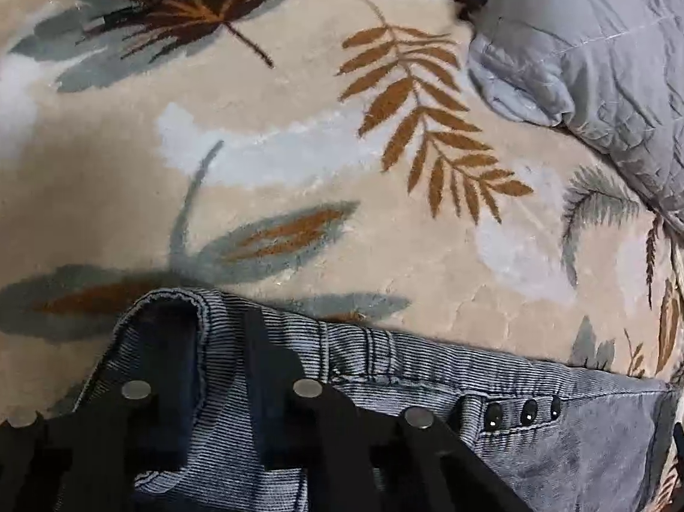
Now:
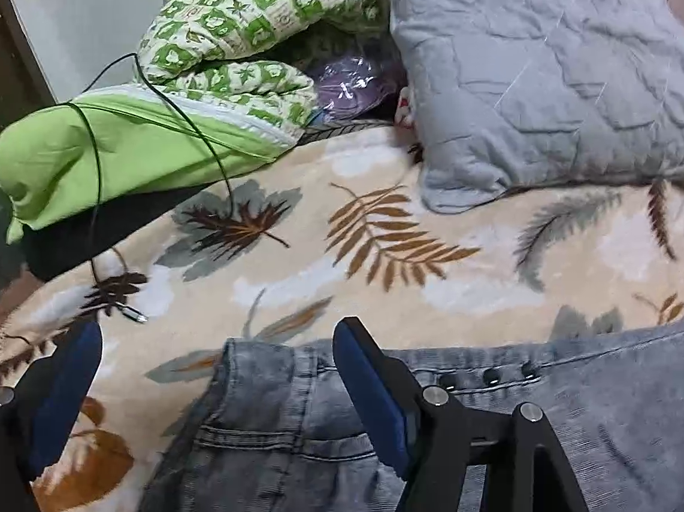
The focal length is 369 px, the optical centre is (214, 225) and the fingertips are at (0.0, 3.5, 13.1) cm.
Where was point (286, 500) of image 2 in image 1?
out of view
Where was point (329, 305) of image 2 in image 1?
[350, 220]
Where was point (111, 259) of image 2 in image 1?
out of view
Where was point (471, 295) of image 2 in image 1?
[522, 263]
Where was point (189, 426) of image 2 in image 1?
[59, 448]
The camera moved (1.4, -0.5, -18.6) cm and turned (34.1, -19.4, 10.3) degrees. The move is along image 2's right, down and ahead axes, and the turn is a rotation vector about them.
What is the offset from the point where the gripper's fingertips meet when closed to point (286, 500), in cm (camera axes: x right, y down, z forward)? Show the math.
Match in image 1: out of view, so can't triangulate
Depth by eye ≈ 15.3 cm
Right of the camera ≈ 3.8 cm
Down from the camera ≈ 14.6 cm
From the fingertips = (right, down, depth) − fingertips = (3.8, 14.6, 15.3) − (0.0, 3.5, 13.1) = (3.8, 11.1, 2.2) cm
Between the fingers? no
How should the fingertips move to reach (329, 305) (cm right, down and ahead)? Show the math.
Match in image 1: (350, 220)
Lens distortion: small
Without the rotation = (350, 220) rotated by (-34.1, 19.4, -10.3) degrees = (592, 445)
Shift in x = 592 − 329 = 263 px
Pixels from centre = 592 − 214 = 378 px
Depth = (focal length × move right − pixels from centre × move ahead) ÷ shift = (369 × 1.4 − 378 × (-18.6)) ÷ 263 = (516.6 − (-7030.8)) ÷ 263 = 7547.4 ÷ 263 = 28.7 cm
Right of the camera ≈ 9.5 cm
Down from the camera ≈ 6.5 cm
From the fingertips = (right, down, depth) − fingertips = (9.5, 6.5, 28.7) − (0.0, 3.5, 13.1) = (9.5, 3.0, 15.6) cm
Between the fingers? no
